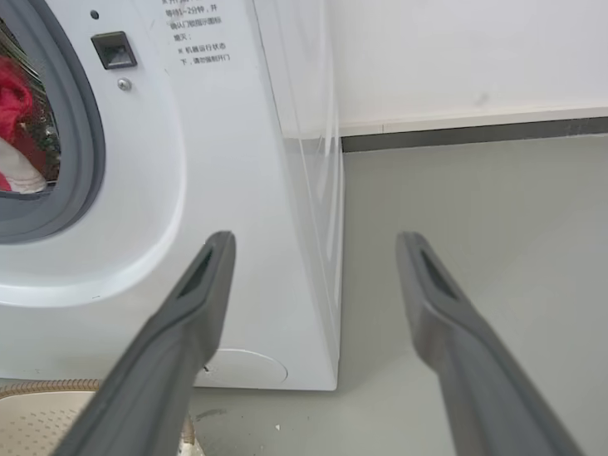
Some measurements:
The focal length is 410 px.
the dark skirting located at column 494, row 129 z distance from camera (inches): 35.0
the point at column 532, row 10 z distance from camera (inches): 28.3
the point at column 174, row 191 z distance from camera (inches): 12.9
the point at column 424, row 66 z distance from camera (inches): 32.2
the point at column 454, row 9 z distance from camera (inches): 29.1
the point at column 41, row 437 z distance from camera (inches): 20.8
